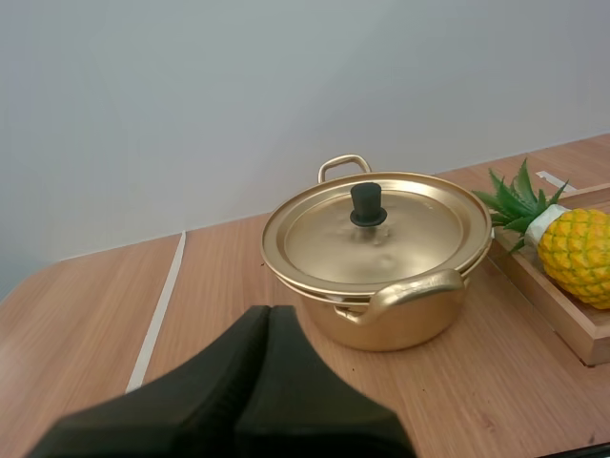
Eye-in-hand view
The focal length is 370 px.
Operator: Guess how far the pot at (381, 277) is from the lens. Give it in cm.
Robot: around 23 cm
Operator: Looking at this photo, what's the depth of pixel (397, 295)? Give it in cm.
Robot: around 20 cm
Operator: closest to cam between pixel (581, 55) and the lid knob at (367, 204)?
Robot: the lid knob at (367, 204)
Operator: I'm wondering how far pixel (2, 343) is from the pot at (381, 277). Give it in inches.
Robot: around 16 in
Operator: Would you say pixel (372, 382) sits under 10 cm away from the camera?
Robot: nope
